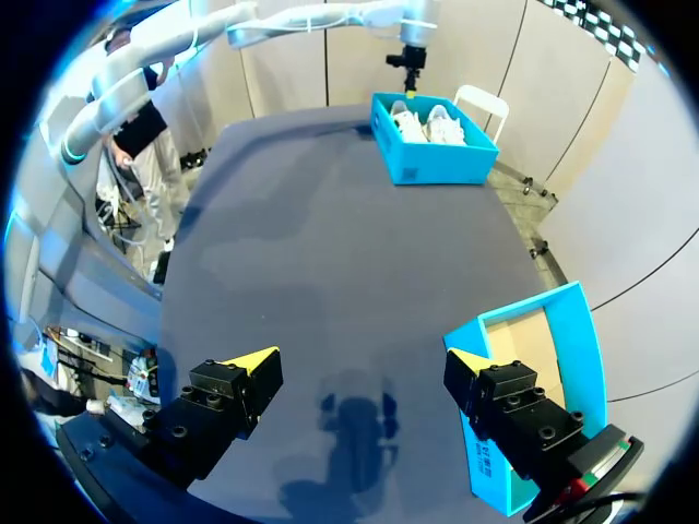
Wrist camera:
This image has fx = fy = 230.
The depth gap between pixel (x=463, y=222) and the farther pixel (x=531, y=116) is 28.7 in.
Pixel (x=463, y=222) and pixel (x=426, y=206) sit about 4.2 in from each other.
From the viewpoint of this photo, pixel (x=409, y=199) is 22.6 in away.
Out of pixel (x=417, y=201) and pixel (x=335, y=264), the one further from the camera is pixel (x=417, y=201).
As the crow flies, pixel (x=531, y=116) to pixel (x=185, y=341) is 101.1 in.
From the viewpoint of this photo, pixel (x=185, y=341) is 14.7 in away.
